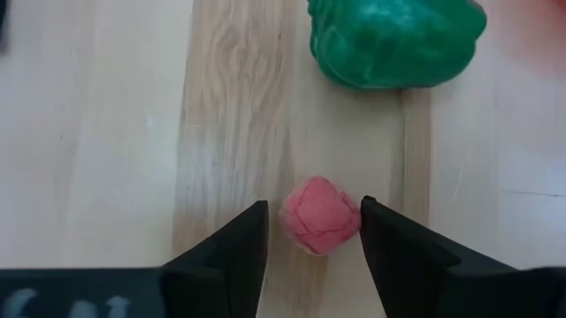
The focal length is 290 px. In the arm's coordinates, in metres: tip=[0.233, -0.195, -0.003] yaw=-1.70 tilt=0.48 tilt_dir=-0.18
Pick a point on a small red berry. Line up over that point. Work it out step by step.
Small red berry: pixel (320, 216)
Going straight down, the gripper lands at: (312, 212)
Offset right in the picture ~ 0.002 m
Offset up in the picture ~ -0.001 m
Picture right, in the arm's axes = (cos(yaw), sin(yaw)) = (cos(-1.70), sin(-1.70)) = (-0.129, -0.992)
Picture up, in the arm's axes = (-sin(yaw), cos(yaw)) = (0.992, -0.129)
Move = offset right * picture right + offset up * picture up = 0.002 * (-0.129, -0.992) + (-0.001) * (0.992, -0.129) = (-0.001, -0.002) m
Goal = tip + move = (0.233, -0.195) + (-0.001, -0.002) = (0.232, -0.197) m
Length of the move = sqrt((-0.001)**2 + (-0.002)**2) = 0.002 m
Lined up before moving (within 0.02 m)? 0.002 < 0.02, so yes
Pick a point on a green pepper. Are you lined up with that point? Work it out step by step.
Green pepper: pixel (394, 40)
Going straight down, the gripper lands at: (312, 212)
Offset right in the picture ~ 0.022 m
Offset up in the picture ~ 0.050 m
Picture right, in the arm's axes = (cos(yaw), sin(yaw)) = (cos(-1.70), sin(-1.70)) = (-0.129, -0.992)
Picture up, in the arm's axes = (-sin(yaw), cos(yaw)) = (0.992, -0.129)
Move = offset right * picture right + offset up * picture up = 0.022 * (-0.129, -0.992) + 0.050 * (0.992, -0.129) = (0.047, -0.028) m
Goal = tip + move = (0.233, -0.195) + (0.047, -0.028) = (0.280, -0.223) m
Length of the move = sqrt(0.047**2 + (-0.028)**2) = 0.055 m
Lined up (within 0.02 m)? 0.055 >= 0.02, so no
